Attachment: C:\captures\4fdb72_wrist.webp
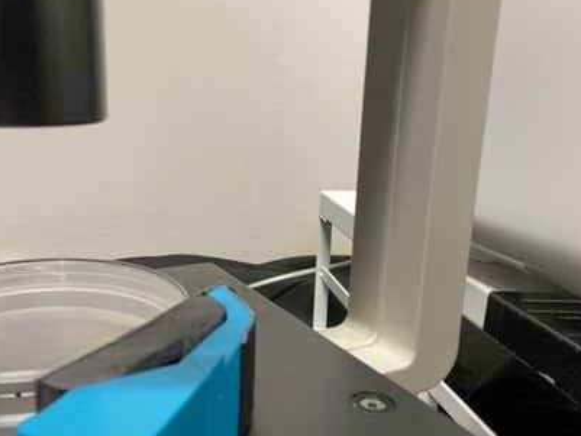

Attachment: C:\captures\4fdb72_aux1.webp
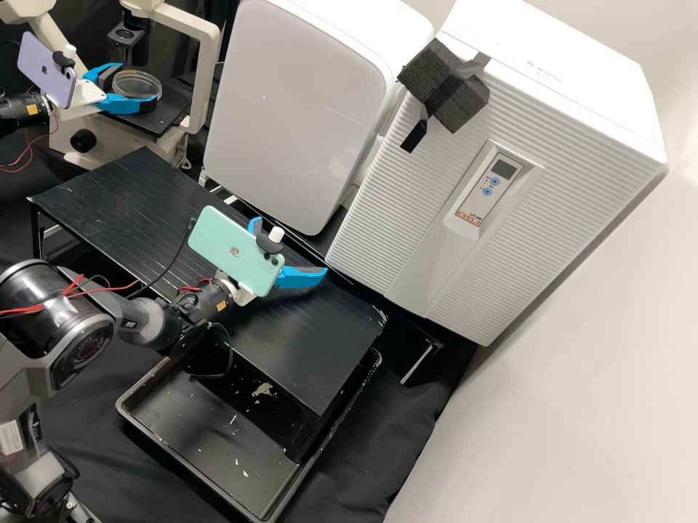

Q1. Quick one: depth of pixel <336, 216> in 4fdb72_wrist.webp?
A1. That's 642 mm.

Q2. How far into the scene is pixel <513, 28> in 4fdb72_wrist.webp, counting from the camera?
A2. It's 347 mm away.

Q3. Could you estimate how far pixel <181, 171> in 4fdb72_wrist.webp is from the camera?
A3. 920 mm from the camera.

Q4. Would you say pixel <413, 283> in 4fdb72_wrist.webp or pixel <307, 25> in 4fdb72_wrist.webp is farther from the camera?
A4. The farther one is pixel <307, 25> in 4fdb72_wrist.webp.

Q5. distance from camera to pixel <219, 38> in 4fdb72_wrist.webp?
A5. Looks like 893 mm.

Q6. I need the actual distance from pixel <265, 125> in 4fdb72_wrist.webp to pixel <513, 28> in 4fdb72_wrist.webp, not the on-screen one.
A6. Roughly 609 mm.

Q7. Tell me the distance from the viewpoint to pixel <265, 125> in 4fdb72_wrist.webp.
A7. That's 936 mm.

